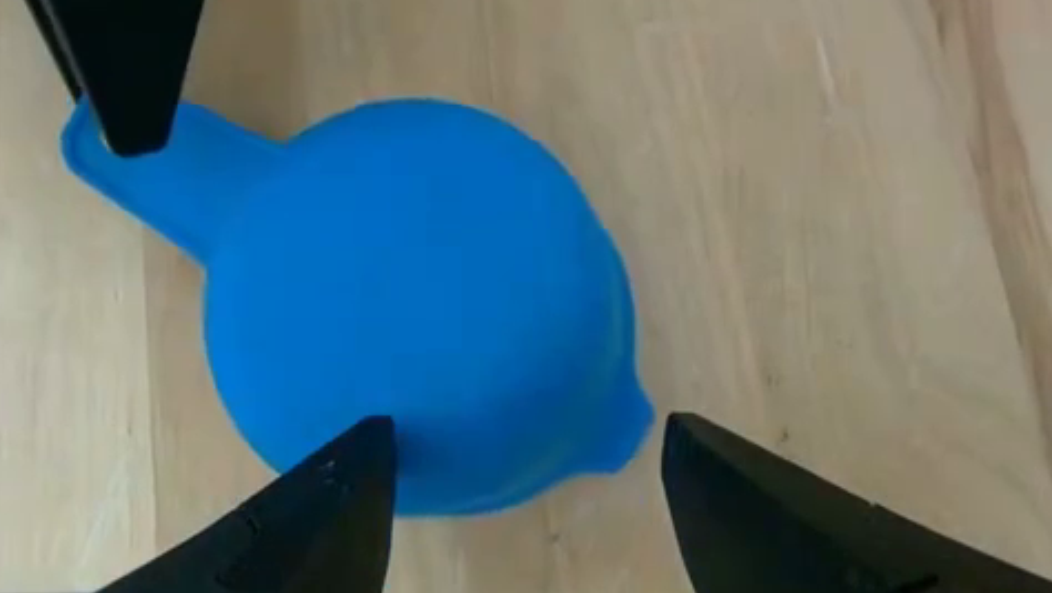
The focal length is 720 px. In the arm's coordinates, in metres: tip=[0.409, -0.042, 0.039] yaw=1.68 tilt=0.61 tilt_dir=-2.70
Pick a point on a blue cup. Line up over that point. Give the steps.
Blue cup: pixel (420, 303)
Spot straight below the gripper: (534, 459)
Gap right in the image ≈ -0.015 m
Gap up in the image ≈ 0.024 m
Image right, in the arm's axes = (cos(yaw), sin(yaw)) = (cos(1.68), sin(1.68)) = (-0.109, 0.994)
Image up, in the arm's axes = (-sin(yaw), cos(yaw)) = (-0.994, -0.109)
Move = gap right × image right + gap up × image up = -0.015 × (-0.109, 0.994) + 0.024 × (-0.994, -0.109) = (-0.022, -0.018) m
Goal = tip + move = (0.409, -0.042) + (-0.022, -0.018) = (0.387, -0.060) m
Distance to move = √((-0.022)² + (-0.018)²) = 0.028 m
Lined up before the move (within 0.02 m)? 0.028 ≥ 0.02, so no
